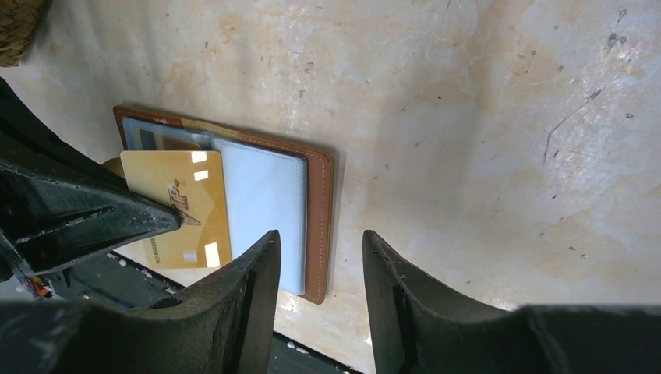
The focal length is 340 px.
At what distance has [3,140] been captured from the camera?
16.5 cm

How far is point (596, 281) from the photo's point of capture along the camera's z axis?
0.468ft

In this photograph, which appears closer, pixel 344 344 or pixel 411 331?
pixel 411 331

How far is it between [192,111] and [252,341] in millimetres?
157

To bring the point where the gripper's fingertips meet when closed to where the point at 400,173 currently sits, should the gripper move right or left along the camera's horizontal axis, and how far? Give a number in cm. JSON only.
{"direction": "right", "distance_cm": 3.7}

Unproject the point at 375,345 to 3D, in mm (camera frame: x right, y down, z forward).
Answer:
(15, 51, 110)

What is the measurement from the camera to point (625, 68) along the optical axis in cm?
11.1

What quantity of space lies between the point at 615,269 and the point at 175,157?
0.219m

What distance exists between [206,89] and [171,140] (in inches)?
1.56

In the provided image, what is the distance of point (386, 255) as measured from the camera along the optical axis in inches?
4.32

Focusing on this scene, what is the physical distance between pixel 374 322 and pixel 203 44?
16.2 centimetres

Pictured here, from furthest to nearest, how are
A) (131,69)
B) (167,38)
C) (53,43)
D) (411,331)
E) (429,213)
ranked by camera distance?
(53,43) → (131,69) → (167,38) → (429,213) → (411,331)

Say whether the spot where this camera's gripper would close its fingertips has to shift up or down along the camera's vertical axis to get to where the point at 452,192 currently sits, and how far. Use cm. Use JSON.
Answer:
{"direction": "up", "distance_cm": 1.9}

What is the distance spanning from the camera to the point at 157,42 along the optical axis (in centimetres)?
19.2

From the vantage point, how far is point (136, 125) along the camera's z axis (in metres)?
0.210

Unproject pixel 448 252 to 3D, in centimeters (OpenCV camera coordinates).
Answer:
(5.9, 3.2, 16.7)

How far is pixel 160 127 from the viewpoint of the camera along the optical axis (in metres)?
0.203

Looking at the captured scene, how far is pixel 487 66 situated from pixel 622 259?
9.6cm

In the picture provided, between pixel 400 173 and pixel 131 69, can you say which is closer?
pixel 400 173

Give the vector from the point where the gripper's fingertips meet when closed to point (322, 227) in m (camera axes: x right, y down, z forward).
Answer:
(-0.001, 0.001, 0.037)

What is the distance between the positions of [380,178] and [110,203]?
0.152 meters

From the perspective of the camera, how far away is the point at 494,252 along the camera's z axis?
0.515 feet

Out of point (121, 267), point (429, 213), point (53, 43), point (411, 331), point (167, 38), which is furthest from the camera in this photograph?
point (121, 267)

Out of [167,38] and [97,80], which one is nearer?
[167,38]

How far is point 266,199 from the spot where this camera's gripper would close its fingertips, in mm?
56

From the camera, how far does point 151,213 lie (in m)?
0.198

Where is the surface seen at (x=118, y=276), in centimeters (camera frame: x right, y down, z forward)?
(-21.0, 8.7, 33.1)
